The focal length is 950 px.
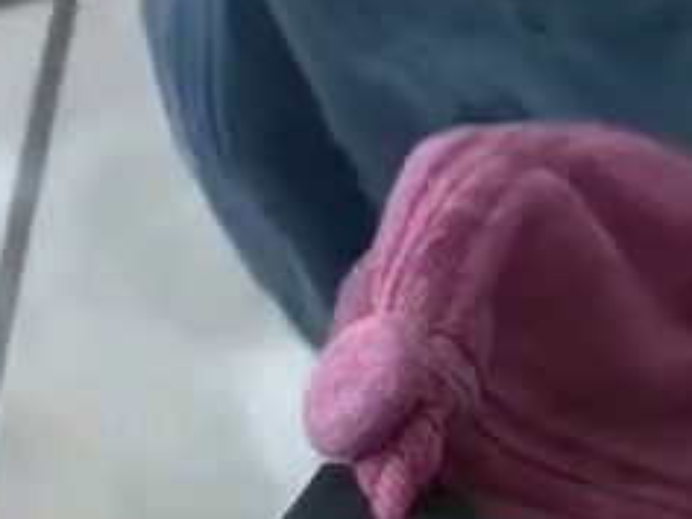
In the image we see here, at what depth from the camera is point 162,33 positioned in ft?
0.734

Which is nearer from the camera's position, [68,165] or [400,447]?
[400,447]

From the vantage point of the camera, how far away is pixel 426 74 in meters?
0.197

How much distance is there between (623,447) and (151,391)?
62.03 inches

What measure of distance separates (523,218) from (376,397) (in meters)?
0.032

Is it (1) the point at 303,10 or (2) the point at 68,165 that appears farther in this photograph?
(2) the point at 68,165

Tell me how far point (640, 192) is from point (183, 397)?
4.988ft

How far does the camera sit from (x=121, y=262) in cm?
177.7

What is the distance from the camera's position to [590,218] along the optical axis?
0.411ft

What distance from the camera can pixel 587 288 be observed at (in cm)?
12.3

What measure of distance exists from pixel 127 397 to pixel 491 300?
1619 millimetres

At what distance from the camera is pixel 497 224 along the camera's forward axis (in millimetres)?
114

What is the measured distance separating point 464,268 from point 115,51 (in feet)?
6.498

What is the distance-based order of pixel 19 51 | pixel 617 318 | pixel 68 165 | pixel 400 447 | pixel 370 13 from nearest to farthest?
1. pixel 400 447
2. pixel 617 318
3. pixel 370 13
4. pixel 68 165
5. pixel 19 51

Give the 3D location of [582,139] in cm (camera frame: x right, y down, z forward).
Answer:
(3.1, -1.6, 13.0)

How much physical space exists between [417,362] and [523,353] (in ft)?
0.069

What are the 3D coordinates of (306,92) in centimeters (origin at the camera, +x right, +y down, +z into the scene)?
(-0.9, -3.5, 20.7)

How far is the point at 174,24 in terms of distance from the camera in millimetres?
220

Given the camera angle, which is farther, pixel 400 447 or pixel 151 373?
pixel 151 373

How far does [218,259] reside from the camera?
1.660 m

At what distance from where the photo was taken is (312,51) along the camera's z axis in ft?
0.659

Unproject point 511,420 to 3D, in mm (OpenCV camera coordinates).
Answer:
(20, 20, 116)

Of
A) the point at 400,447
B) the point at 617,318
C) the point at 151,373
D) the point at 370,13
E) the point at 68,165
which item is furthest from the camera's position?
the point at 68,165
